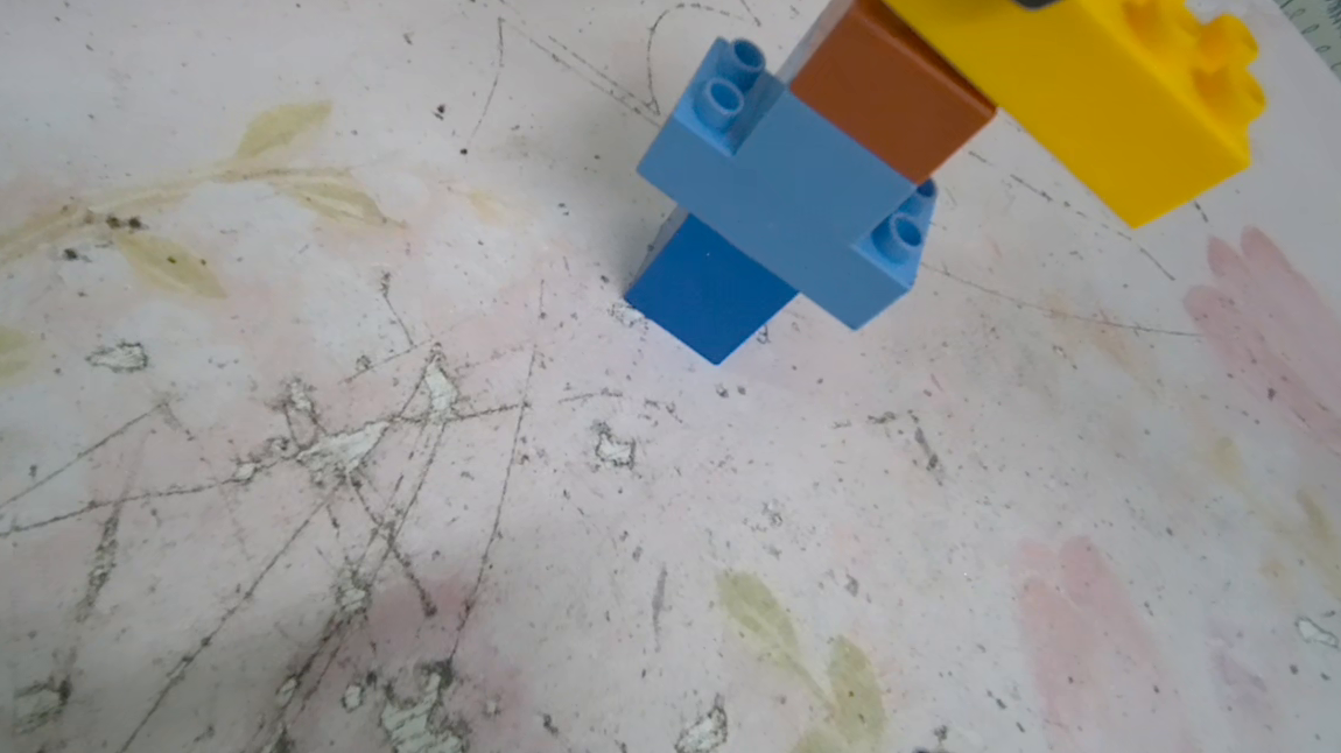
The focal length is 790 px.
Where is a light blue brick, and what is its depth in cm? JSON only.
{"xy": [784, 191], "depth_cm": 16.4}
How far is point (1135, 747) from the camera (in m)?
0.21
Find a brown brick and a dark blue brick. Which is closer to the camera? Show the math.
Brown brick: pixel (886, 90), depth ~ 14.2 cm
Dark blue brick: pixel (706, 294), depth ~ 20.0 cm
Depths: 14.2 < 20.0
Closer to the camera: brown brick
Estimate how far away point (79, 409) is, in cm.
15.6
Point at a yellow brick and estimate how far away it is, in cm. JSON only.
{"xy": [1074, 69], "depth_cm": 12.6}
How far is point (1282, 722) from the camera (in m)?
0.23
